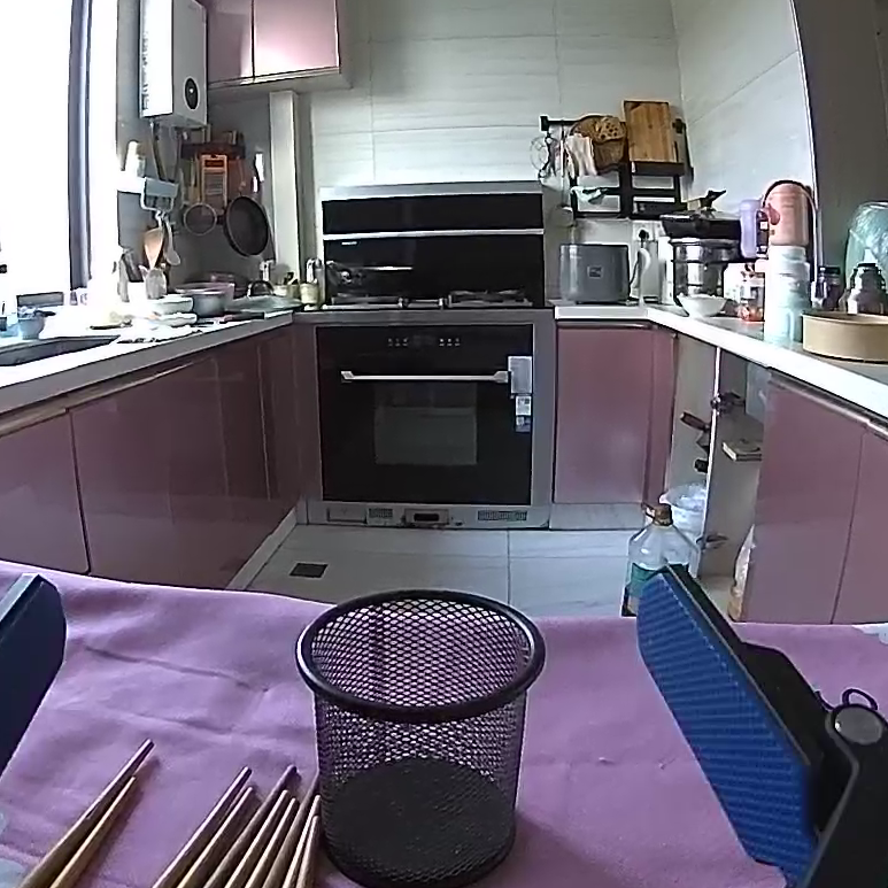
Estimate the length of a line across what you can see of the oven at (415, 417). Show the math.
Real size: about 78.4 cm
Edges: (320, 416), (552, 419)
Apparent size = sqrt((552 - 320)^2 + (419 - 416)^2) = 232 px
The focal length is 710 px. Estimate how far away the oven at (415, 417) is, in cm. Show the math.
Depth = focal length * real size / apparent size = 710 * 78.4 / 232 = 239.9 cm
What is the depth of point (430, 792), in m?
0.202
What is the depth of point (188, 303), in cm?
205.6
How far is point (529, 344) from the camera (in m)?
2.236
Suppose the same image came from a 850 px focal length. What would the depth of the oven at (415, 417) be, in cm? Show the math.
Depth = focal length * real size / apparent size = 850 * 78.4 / 232 = 287.2 cm
